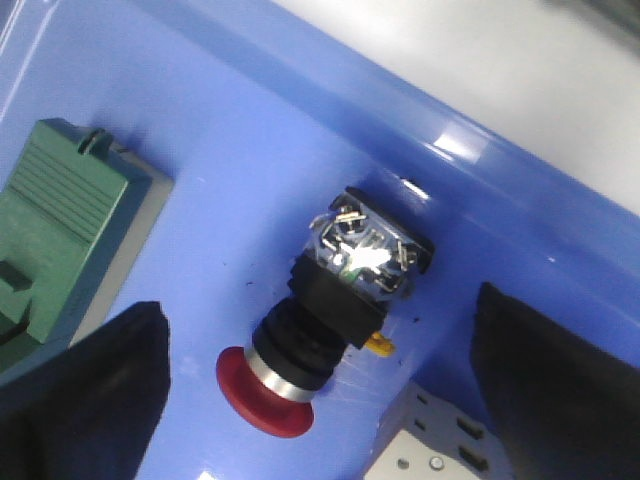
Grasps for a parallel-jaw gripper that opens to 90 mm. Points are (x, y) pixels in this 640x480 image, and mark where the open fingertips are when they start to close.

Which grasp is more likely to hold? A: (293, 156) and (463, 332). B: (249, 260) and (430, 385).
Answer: A

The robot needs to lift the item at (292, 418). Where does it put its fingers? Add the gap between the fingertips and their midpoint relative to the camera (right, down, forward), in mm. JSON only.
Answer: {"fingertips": [[263, 275], [367, 375]], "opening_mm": 51, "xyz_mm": [-2, 38, 177]}

